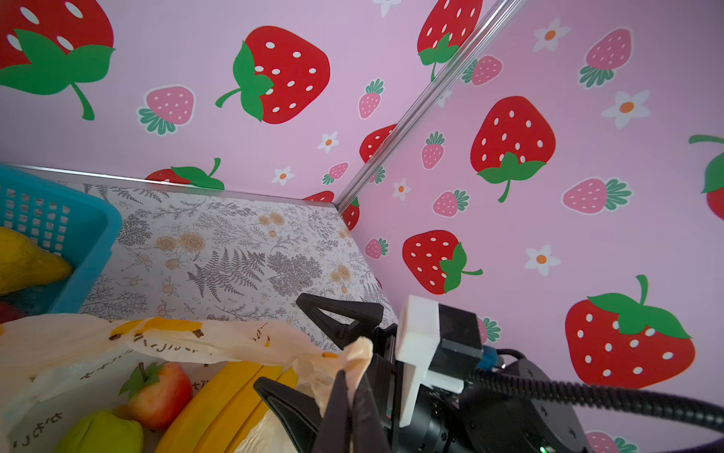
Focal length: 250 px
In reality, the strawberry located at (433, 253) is 158 mm wide.
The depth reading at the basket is 298 mm.
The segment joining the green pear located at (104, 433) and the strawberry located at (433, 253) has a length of 683 mm.
